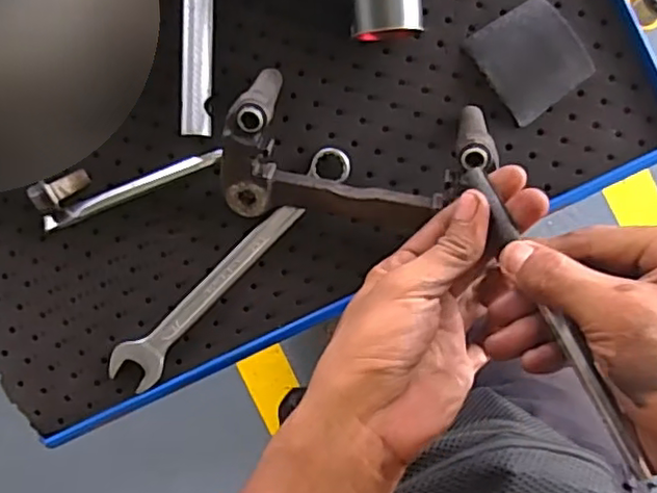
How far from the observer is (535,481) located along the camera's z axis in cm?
40.1

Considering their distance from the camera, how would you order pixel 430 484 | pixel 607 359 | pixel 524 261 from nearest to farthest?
1. pixel 607 359
2. pixel 524 261
3. pixel 430 484

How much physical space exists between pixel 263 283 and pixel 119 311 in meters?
0.098

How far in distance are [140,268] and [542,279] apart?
26.2cm

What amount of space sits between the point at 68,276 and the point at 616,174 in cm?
36.9

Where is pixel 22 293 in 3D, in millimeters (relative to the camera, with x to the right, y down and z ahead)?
(-204, 32, 432)

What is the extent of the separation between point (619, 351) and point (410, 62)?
0.782ft

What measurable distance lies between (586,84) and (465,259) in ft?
0.573

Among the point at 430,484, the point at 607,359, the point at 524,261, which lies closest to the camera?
the point at 607,359

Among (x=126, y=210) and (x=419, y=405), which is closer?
(x=419, y=405)

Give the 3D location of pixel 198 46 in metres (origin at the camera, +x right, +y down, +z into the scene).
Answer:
(-0.083, -0.128, 0.414)

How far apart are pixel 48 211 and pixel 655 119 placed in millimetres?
397

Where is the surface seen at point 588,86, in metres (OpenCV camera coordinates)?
(0.169, -0.104, 0.420)

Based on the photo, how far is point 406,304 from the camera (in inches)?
12.25

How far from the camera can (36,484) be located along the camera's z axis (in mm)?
2375

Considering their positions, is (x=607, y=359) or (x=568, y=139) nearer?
(x=607, y=359)

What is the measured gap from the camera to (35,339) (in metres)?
0.431

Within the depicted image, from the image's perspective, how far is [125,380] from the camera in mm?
430

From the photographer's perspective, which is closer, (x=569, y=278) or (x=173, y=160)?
(x=569, y=278)

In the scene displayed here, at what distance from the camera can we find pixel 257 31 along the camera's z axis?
0.424m

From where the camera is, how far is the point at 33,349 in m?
0.431

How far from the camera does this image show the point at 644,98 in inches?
16.43

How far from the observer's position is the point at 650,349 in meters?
0.254
